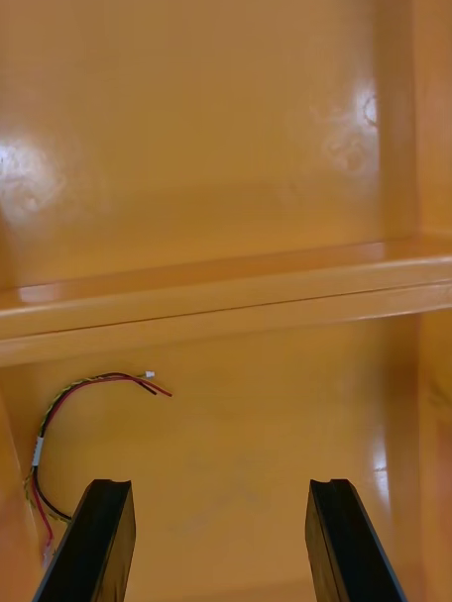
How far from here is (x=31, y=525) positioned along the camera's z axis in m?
0.288

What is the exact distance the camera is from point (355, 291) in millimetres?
209

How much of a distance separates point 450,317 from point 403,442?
111 millimetres

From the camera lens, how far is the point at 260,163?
254mm

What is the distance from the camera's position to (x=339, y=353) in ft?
0.924

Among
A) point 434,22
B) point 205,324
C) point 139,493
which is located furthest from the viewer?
point 139,493

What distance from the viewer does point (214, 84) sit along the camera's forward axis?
0.798 feet

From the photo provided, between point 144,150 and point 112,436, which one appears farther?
point 112,436

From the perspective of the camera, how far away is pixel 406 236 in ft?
0.883

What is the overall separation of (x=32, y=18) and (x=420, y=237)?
0.915 ft

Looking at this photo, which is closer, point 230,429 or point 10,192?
point 10,192

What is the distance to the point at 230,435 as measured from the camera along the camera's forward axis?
0.944 ft

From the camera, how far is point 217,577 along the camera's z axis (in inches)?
12.19

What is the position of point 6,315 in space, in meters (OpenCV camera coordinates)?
(-0.114, 0.007, 0.201)

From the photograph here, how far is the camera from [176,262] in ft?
0.861

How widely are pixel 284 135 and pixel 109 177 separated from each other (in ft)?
0.381

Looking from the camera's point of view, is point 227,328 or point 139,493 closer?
point 227,328

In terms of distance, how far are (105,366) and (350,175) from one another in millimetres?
211

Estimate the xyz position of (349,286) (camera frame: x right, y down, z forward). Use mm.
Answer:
(65, -8, 208)

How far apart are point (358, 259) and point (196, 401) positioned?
14.8 centimetres

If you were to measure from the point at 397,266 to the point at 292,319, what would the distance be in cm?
6.2

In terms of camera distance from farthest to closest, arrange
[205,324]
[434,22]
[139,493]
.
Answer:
[139,493], [434,22], [205,324]

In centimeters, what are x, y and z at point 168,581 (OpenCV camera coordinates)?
(-4.6, 22.4, 30.8)
